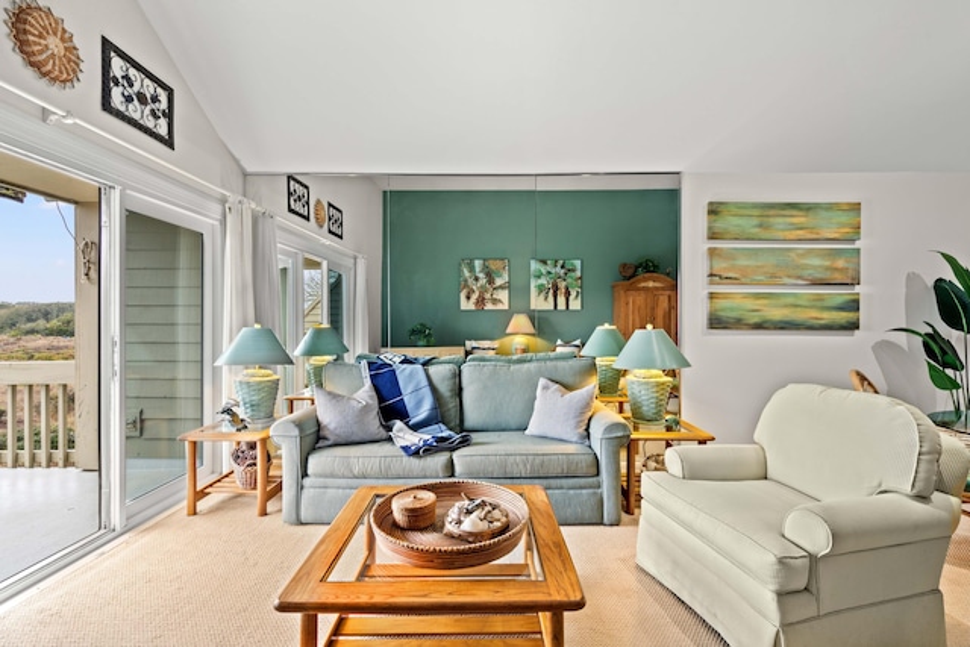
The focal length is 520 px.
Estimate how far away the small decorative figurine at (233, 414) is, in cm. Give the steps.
Endpoints: (227, 399), (240, 430)
Actual size ~ 21.3 cm
Apparent size = sqrt((240 - 227)**2 + (430 - 399)**2) = 34 px
Depth = focal length * actual size / apparent size = 520 * 21.3 / 34 = 325.8 cm
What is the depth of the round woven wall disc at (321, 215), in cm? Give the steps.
Endpoints: (319, 198), (321, 228)
Actual size ~ 25.2 cm
Apparent size = sqrt((321 - 319)**2 + (228 - 198)**2) = 30 px
Depth = focal length * actual size / apparent size = 520 * 25.2 / 30 = 436.8 cm
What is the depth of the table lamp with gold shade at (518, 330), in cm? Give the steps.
Endpoints: (519, 313), (519, 354)
Actual size ~ 31.9 cm
Apparent size = 354 - 313 = 41 px
Depth = focal length * actual size / apparent size = 520 * 31.9 / 41 = 404.6 cm
